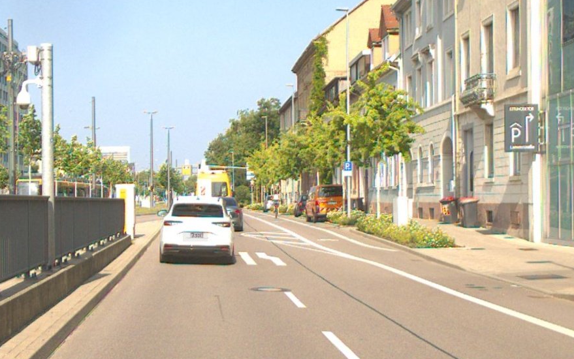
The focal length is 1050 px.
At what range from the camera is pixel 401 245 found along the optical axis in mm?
34711

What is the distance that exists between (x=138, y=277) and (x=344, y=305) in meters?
6.03

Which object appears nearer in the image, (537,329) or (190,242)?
(537,329)

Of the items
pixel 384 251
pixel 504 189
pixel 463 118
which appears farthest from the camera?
pixel 463 118

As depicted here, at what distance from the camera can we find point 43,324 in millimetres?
11501

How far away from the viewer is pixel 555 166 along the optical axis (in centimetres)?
3424

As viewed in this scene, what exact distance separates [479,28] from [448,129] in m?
6.59

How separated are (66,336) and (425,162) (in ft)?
139

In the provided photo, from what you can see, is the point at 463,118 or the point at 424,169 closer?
the point at 463,118

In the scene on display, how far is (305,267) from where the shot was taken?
83.6ft

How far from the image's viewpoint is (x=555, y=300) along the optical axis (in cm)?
1869

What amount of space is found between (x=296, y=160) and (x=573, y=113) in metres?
46.3

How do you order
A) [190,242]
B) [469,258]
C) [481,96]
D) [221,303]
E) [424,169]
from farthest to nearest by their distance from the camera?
[424,169], [481,96], [469,258], [190,242], [221,303]

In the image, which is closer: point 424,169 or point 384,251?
point 384,251

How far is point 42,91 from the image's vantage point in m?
14.7

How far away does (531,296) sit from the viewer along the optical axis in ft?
64.7

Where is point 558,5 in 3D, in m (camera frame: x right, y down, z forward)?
(8.56, -5.24, 33.97)

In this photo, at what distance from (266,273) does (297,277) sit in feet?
4.72

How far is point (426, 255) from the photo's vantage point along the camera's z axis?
3079 centimetres

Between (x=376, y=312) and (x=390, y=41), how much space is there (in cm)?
5142

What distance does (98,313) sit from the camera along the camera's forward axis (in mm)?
14211

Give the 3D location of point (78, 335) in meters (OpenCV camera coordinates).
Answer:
(-2.38, 1.69, 11.85)

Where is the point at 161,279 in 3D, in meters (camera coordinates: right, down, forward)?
(-2.52, 1.90, 21.01)
